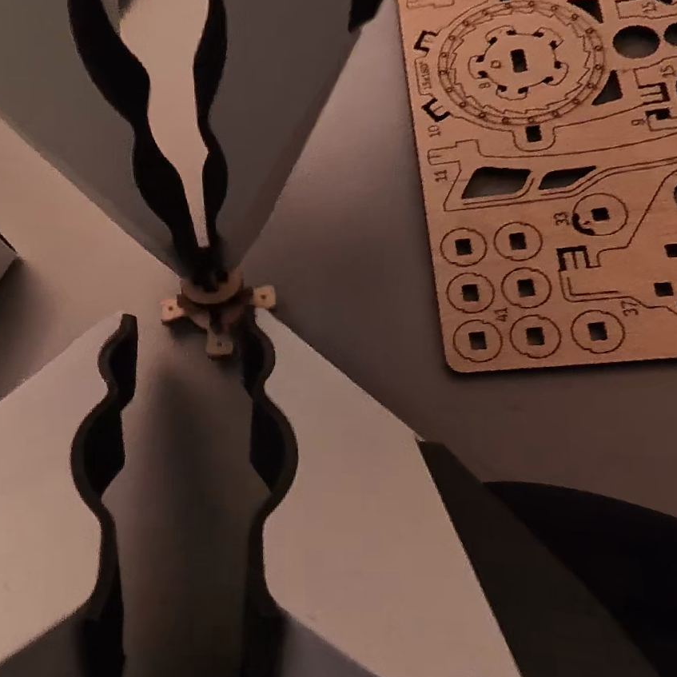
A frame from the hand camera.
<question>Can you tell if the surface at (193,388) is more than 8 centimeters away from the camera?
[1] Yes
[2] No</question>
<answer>1</answer>
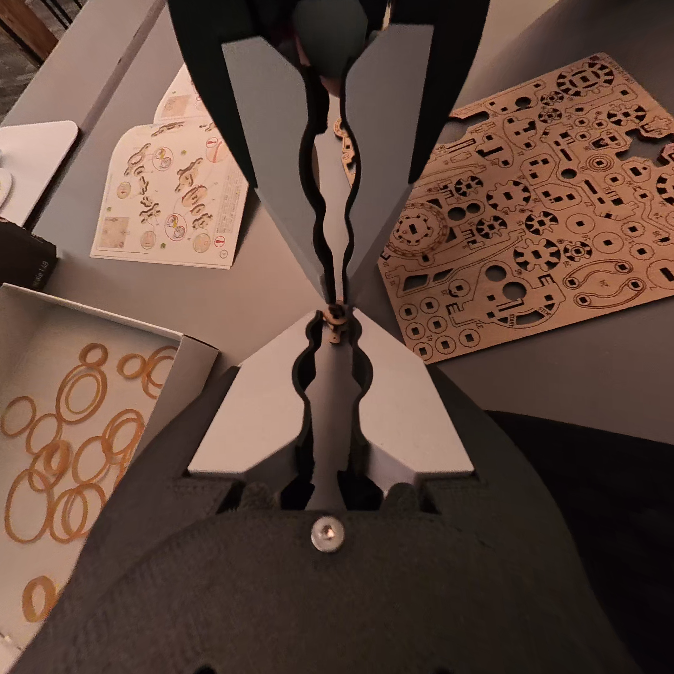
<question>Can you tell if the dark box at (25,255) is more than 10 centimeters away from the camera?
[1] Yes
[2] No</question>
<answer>1</answer>
